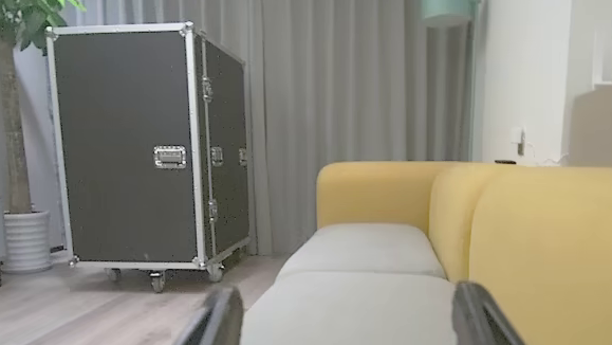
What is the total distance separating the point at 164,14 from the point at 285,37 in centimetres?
84.9

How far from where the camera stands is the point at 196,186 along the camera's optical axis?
8.584 ft

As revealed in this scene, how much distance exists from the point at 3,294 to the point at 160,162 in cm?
108.5

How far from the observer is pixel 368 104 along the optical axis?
361.5 cm

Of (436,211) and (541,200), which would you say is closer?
(541,200)

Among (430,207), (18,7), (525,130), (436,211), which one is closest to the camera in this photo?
(525,130)

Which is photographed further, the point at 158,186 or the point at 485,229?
the point at 158,186

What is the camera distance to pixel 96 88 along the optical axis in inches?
105.30

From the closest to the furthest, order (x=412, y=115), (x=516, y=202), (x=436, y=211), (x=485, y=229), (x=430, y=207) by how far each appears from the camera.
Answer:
(x=516, y=202)
(x=485, y=229)
(x=436, y=211)
(x=430, y=207)
(x=412, y=115)

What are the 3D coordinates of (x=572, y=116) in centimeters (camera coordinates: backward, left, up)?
(-162.1, -83.3, 17.5)

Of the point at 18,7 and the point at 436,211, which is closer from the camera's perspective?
the point at 436,211

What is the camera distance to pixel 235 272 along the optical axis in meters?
3.119

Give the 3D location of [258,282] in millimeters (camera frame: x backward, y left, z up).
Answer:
(-2883, 268, -612)

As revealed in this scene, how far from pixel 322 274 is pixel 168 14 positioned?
2.852 m

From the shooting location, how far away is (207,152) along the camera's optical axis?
272.3cm

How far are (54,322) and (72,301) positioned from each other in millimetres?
350

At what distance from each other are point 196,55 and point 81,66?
0.558 meters

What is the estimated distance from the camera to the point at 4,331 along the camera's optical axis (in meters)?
2.108

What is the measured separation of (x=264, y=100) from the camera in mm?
3717

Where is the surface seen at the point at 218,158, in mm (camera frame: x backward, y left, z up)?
(-2893, 469, 69)

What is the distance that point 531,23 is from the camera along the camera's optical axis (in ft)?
6.852

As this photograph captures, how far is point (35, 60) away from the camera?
3.639 meters

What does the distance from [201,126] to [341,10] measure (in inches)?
59.08
